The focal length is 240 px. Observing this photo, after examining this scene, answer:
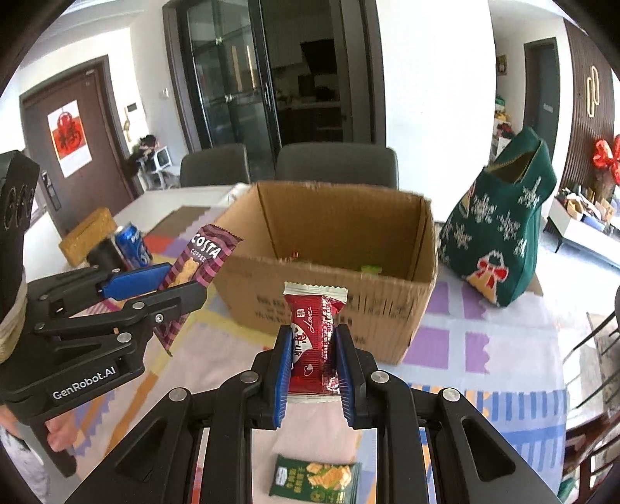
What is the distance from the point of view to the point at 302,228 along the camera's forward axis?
13.75 inches

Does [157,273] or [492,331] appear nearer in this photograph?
[157,273]

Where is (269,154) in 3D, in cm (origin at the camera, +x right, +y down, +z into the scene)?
(-29.6, -71.6, 163.3)

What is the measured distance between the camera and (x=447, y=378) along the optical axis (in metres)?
0.222

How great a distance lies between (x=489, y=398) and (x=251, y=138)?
1856mm

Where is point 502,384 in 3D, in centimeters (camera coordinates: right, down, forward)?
(24.3, 16.1, 19.1)

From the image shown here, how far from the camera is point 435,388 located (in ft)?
0.710

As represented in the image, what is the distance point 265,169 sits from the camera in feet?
5.713

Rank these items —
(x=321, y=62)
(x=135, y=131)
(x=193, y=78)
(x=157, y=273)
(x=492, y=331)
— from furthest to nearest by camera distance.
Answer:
(x=321, y=62) > (x=135, y=131) > (x=193, y=78) > (x=492, y=331) > (x=157, y=273)

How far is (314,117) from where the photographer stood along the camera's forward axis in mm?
2979

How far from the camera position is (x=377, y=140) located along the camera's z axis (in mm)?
1184

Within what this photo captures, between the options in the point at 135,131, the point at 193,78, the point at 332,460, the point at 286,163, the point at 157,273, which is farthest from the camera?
the point at 135,131

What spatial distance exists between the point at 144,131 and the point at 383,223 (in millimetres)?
2437

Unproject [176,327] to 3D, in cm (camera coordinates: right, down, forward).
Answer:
(-8.8, 4.8, 13.4)

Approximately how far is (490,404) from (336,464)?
7.59 inches

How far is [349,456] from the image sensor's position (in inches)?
6.89

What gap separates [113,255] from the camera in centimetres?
42.4

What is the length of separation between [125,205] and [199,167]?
1.657 m

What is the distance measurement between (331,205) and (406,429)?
0.283 meters

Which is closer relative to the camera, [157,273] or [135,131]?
[157,273]

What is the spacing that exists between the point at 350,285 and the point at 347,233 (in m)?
0.159

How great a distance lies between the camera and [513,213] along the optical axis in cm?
22.3

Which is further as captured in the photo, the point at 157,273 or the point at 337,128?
the point at 337,128
